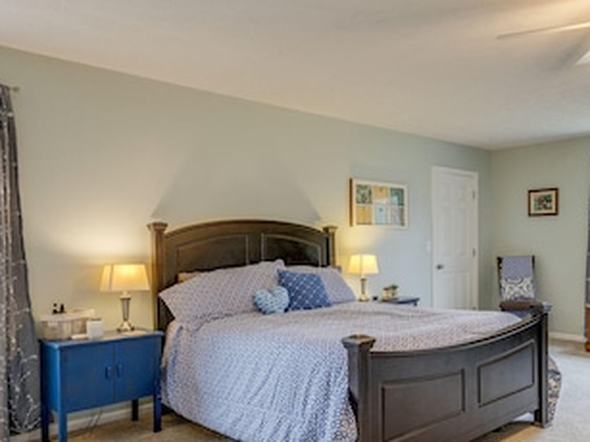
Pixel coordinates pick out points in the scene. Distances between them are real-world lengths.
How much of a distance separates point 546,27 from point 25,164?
3.25 metres

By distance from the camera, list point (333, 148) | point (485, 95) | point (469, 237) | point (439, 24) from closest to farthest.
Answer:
point (439, 24), point (485, 95), point (333, 148), point (469, 237)

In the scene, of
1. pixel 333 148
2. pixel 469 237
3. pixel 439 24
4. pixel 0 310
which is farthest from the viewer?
pixel 469 237

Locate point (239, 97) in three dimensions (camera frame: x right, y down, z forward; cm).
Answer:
(-42, -101, 508)

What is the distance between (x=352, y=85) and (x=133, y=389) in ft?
8.65

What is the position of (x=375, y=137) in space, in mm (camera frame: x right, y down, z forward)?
(856, -861, 6086)

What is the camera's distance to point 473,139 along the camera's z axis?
6594mm

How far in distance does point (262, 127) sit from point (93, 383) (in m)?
2.48

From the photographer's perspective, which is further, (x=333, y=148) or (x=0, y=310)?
(x=333, y=148)

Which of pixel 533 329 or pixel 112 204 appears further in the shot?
pixel 112 204

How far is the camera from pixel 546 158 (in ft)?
21.9

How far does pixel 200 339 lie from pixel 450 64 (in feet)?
8.00

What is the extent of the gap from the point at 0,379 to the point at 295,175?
8.91ft

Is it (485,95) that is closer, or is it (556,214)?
(485,95)

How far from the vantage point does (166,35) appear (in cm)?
371

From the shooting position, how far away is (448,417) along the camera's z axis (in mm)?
2973

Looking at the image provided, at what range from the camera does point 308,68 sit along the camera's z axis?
4.18m

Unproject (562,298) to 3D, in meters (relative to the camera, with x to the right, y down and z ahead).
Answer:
(3.17, 0.92, 6.51)

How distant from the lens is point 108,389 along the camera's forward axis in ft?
12.6

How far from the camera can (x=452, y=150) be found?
687 cm

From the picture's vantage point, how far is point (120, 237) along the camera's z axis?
445cm

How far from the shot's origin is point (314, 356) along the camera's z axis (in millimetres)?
2915

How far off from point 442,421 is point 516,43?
2.27 metres
